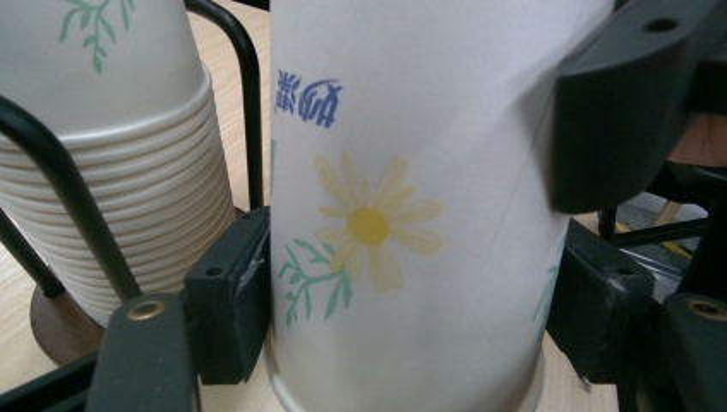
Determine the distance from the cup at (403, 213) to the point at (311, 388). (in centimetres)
around 3.6 cm
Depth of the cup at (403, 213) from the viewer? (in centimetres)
around 4.8 cm
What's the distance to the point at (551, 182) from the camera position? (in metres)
around 0.050 m
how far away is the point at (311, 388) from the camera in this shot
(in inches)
around 2.5 in
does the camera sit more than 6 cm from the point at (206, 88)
yes
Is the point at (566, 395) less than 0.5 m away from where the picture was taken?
yes
